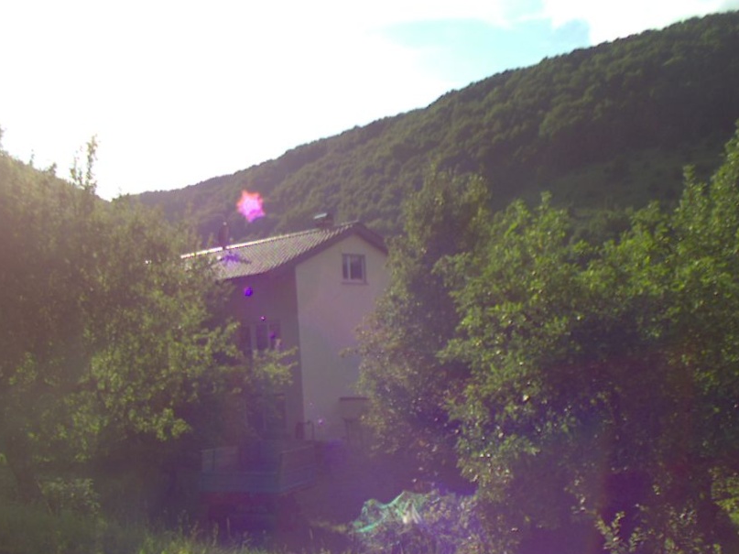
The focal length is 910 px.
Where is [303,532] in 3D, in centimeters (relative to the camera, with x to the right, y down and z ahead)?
(-135, 503, 1816)

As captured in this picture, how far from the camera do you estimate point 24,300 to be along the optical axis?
1407cm

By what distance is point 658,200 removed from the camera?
10.2 m

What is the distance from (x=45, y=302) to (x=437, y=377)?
1103 centimetres

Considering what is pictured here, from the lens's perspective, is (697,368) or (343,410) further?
(343,410)

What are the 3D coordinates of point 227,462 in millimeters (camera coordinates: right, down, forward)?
(-3063, 3897, 19303)

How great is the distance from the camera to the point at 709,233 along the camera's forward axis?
9.70m

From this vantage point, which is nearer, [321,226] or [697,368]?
[697,368]

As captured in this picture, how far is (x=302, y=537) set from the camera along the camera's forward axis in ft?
57.9

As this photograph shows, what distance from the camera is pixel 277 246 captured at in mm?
37657

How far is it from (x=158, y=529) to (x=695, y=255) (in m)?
12.1

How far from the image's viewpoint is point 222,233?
39.3 metres

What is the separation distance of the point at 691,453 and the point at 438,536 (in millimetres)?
7723

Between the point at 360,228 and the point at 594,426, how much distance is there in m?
28.5

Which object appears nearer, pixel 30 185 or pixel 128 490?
pixel 30 185

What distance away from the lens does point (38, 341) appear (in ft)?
46.8

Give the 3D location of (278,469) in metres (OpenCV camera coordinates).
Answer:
(-2.01, 4.14, 19.88)

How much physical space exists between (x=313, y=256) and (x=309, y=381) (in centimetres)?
446

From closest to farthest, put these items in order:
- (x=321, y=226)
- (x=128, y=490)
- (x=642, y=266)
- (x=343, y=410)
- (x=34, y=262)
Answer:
1. (x=642, y=266)
2. (x=34, y=262)
3. (x=128, y=490)
4. (x=343, y=410)
5. (x=321, y=226)

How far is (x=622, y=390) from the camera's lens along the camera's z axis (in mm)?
8354

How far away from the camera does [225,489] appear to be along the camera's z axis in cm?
1765

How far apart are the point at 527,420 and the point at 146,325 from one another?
8797mm

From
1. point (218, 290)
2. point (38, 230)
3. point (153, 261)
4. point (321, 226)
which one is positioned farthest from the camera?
point (321, 226)
